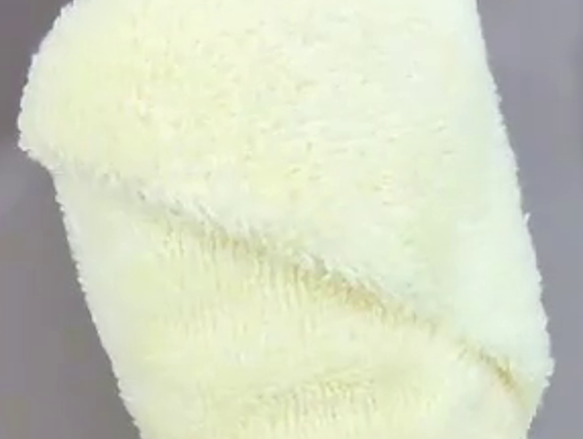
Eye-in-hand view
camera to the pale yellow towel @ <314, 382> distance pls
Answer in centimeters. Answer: Its depth is about 9.3 centimeters.
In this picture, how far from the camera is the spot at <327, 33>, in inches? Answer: 3.4 inches or so.
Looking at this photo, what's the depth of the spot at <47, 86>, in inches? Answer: Estimated at 3.6 inches.
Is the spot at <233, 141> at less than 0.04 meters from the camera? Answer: Nope
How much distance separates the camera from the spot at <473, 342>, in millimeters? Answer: Estimated at 94 millimeters.
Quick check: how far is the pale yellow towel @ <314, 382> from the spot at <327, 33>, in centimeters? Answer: Close to 4.4 centimeters.
